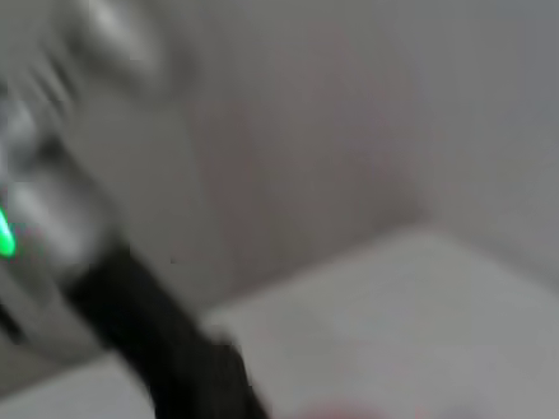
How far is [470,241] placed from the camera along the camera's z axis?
70.2 cm

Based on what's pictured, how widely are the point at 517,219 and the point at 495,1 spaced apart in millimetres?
179

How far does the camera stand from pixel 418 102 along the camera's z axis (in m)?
0.678

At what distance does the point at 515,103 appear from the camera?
0.573 m

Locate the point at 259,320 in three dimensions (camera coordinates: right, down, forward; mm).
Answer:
(-18, 96, 664)

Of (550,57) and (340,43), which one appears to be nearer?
(550,57)

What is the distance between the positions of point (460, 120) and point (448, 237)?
128mm

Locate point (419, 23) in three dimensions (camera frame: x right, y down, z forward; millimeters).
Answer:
(111, -147, 624)

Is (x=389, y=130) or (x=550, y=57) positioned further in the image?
(x=389, y=130)

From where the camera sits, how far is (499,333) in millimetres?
576

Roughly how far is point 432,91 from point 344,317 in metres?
0.202

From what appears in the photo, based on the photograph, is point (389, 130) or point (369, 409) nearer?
point (369, 409)

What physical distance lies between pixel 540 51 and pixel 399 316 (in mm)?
227

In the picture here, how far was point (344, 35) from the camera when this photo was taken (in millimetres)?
721

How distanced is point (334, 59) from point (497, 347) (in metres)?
0.330

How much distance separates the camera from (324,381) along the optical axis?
56.9 centimetres

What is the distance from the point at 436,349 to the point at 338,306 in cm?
10.8

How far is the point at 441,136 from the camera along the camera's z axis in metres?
0.673

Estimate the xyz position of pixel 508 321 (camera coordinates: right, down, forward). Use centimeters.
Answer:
(17.3, 8.5, 58.6)

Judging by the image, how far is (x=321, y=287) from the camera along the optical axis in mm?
691

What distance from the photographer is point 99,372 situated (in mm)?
650
